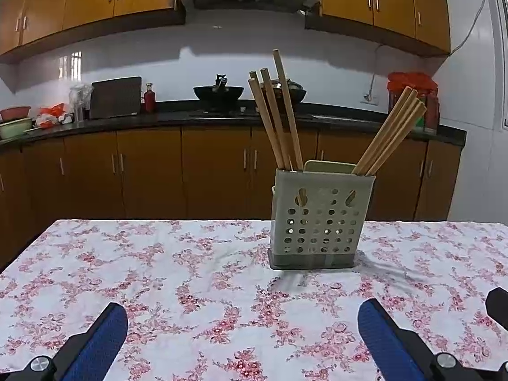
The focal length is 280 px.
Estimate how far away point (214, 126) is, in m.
1.421
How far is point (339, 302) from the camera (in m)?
0.320
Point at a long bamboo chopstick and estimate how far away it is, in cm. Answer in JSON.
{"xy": [383, 137], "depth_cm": 29.6}
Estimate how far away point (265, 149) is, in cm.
148.6
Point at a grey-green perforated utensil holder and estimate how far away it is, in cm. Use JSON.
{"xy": [320, 204], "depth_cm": 34.8}
